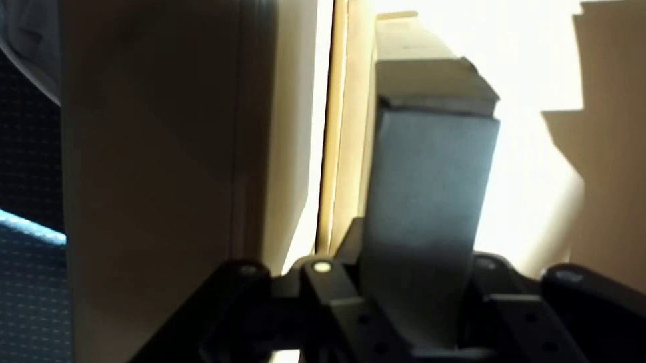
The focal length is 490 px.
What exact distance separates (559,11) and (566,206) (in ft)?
0.529

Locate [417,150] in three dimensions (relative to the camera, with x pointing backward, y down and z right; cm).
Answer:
(-11.3, -0.7, 2.1)

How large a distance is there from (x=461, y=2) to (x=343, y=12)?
0.323 ft

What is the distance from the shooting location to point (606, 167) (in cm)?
41.9

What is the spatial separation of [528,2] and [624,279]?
254mm

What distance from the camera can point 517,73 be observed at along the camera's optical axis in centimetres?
41.7

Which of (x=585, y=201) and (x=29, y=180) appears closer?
(x=585, y=201)

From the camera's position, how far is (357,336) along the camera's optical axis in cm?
9.1

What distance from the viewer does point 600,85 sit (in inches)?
16.09

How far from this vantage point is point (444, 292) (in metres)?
0.123

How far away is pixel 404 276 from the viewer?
0.121m

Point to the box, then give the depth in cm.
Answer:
[438, 170], 11.4 cm

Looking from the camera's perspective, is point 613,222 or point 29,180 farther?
point 29,180

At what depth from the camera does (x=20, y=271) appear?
0.974 meters

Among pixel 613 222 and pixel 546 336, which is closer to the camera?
pixel 546 336

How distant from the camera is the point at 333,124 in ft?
1.511

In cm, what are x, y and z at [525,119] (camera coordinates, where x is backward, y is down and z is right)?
(-42.2, -5.2, 17.1)

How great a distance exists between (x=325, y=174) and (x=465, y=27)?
0.180 m
